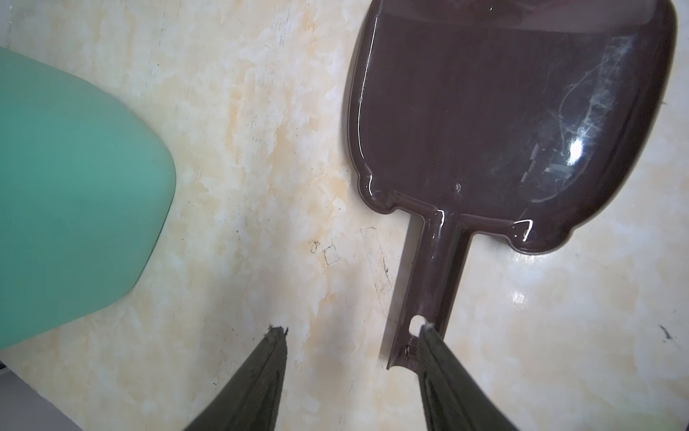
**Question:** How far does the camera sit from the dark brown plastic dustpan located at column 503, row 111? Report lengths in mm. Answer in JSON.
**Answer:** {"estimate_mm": 153}

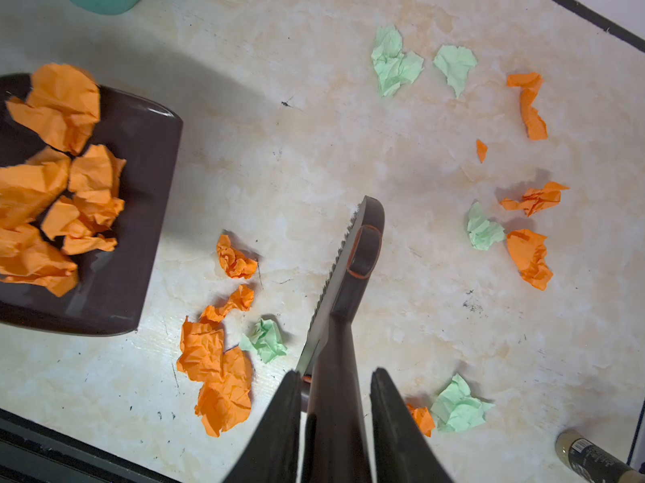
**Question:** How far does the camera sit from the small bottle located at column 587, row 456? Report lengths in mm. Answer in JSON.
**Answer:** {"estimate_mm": 299}

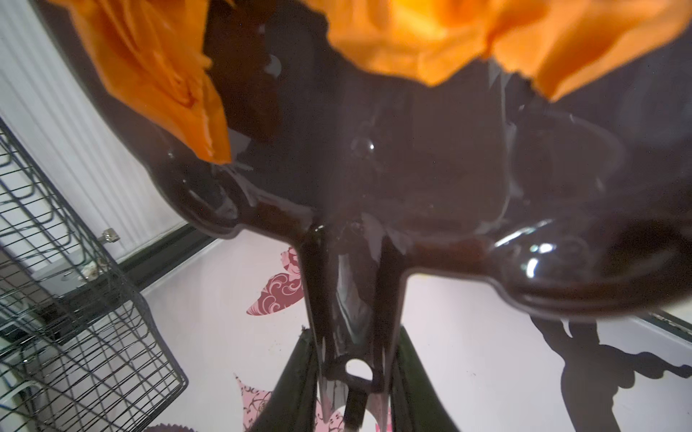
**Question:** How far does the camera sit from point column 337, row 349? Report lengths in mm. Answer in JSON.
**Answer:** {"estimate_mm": 75}

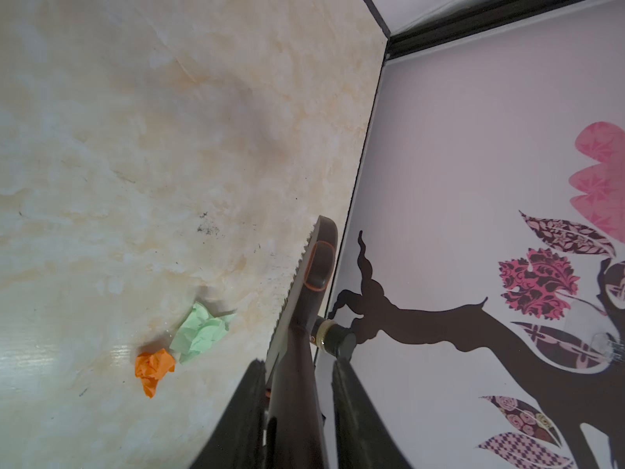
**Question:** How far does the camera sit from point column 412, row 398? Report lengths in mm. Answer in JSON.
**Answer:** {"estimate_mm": 448}

